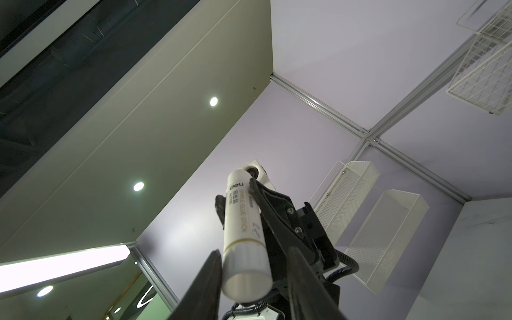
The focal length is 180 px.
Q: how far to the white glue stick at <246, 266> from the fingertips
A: Roughly 1.3cm
